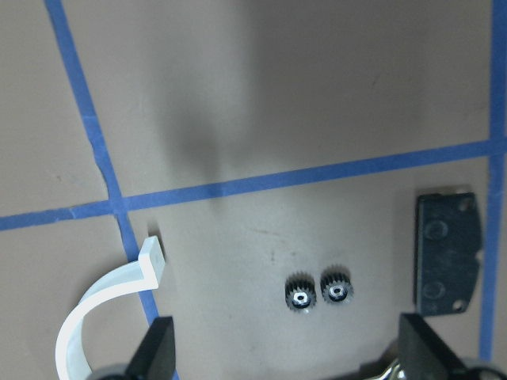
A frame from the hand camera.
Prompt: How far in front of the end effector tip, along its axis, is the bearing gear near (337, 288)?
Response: 4.0 inches

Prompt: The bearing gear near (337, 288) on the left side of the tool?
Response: no

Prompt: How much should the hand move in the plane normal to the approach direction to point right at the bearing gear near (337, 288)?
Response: right by 1.8 inches, down by 0.9 inches

